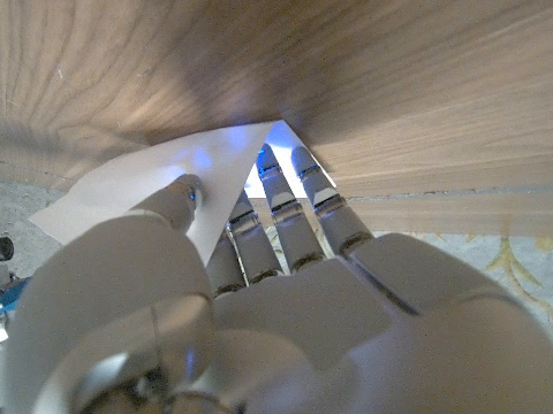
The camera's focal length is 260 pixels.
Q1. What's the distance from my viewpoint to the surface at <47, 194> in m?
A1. 0.621 metres

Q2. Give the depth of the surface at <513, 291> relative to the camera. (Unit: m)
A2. 0.427 metres

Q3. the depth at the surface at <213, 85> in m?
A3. 0.134 metres

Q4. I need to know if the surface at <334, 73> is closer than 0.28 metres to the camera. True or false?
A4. True

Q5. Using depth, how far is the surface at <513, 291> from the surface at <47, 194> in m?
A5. 0.989 metres

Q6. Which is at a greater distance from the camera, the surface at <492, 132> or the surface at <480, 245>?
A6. The surface at <480, 245>

